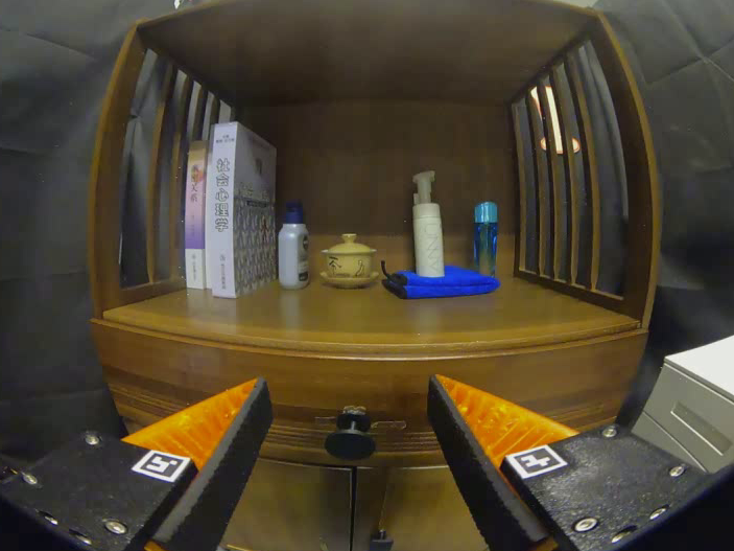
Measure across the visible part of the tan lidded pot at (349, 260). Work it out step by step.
Physical size ≈ 7.8 cm
Edges: (322, 260), (377, 260)
Apparent size = 377 − 322 = 55 px
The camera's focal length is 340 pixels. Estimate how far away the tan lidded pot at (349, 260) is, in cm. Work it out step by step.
Depth = focal length × physical size / apparent size = 340 × 7.8 / 55 = 48.2 cm
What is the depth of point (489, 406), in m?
0.108
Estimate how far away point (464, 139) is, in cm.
57.9
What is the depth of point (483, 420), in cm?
9.9
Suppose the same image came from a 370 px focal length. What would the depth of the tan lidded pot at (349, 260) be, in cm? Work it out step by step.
Depth = focal length × physical size / apparent size = 370 × 7.8 / 55 = 52.5 cm
